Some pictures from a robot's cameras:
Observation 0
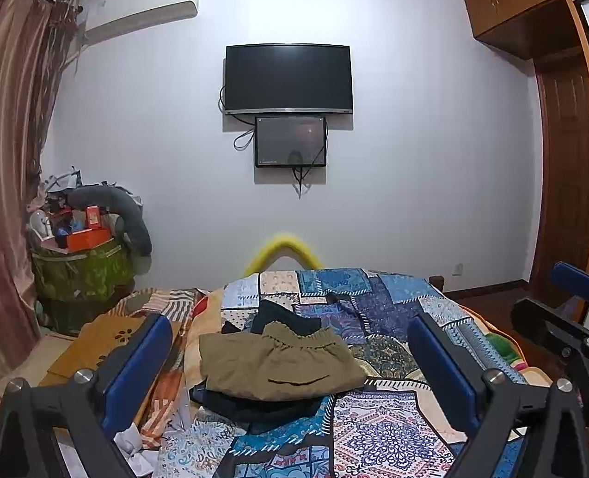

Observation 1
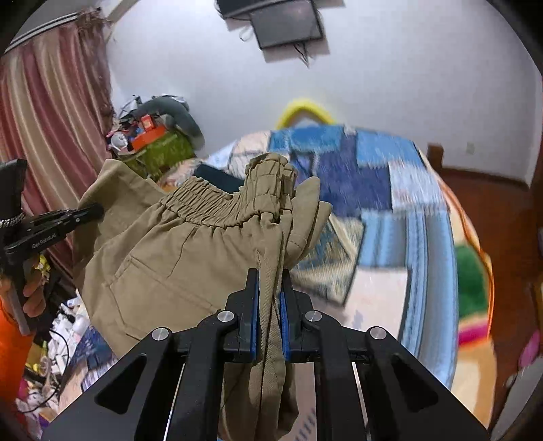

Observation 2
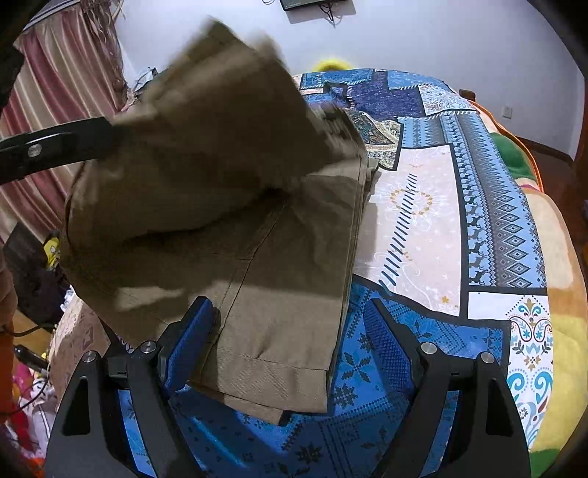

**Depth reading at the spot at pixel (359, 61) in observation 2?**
1020 mm.

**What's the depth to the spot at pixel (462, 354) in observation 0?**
80 mm.

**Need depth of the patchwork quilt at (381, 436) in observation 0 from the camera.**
335 mm.

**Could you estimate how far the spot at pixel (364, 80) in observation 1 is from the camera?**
951 mm.

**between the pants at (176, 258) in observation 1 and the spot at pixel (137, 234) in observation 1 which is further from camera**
The spot at pixel (137, 234) in observation 1.

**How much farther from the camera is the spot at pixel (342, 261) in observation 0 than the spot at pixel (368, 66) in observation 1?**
909 mm.

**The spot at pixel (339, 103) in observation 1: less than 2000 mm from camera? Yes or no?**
Yes.

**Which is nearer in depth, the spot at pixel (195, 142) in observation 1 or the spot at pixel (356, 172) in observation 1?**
The spot at pixel (356, 172) in observation 1.

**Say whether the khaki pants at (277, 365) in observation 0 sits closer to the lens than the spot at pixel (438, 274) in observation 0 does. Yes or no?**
Yes.

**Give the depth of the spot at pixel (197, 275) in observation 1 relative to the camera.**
148 mm.

